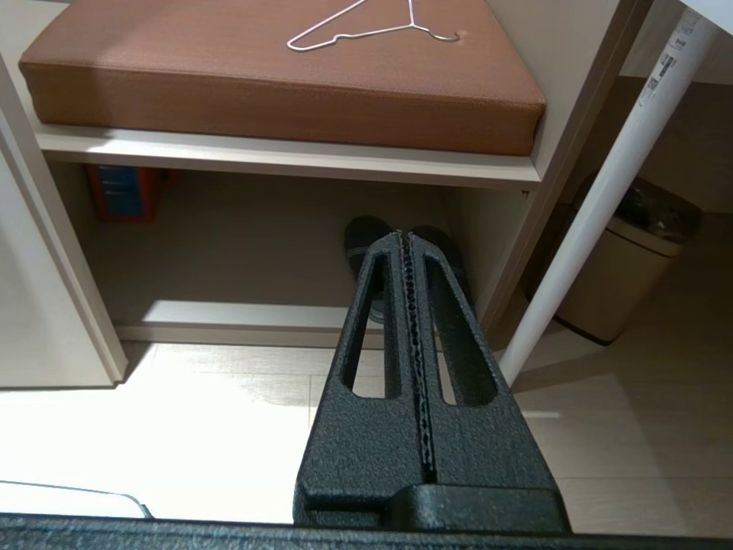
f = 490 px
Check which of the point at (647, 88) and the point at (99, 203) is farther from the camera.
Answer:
the point at (99, 203)
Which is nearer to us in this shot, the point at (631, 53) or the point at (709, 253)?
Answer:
the point at (631, 53)
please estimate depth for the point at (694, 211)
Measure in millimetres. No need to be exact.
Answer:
857 mm
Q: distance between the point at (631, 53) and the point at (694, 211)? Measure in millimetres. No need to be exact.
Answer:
429 mm
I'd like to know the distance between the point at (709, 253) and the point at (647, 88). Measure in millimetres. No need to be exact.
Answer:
945 mm
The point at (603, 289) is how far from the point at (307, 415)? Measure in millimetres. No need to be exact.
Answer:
603 mm
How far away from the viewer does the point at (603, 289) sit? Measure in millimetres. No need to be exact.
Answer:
942 mm
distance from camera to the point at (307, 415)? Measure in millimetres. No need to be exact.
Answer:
856 mm
